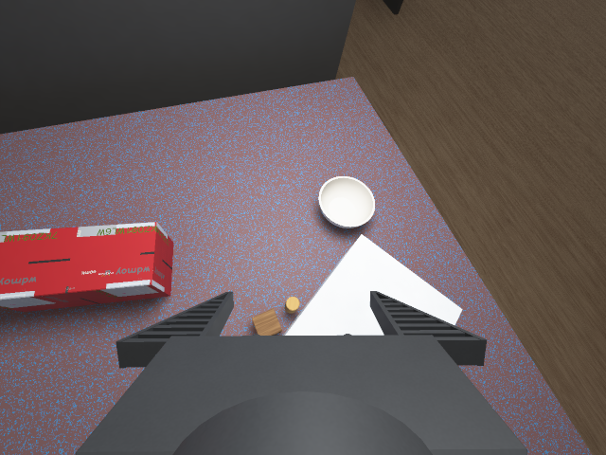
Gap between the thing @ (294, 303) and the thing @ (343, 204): 4.4 inches
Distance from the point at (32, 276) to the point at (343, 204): 14.4 inches
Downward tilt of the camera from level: 65°
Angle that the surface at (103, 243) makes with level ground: 0°
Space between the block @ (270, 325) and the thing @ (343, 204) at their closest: 5.4 inches
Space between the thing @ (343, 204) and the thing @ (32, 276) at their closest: 7.8 inches
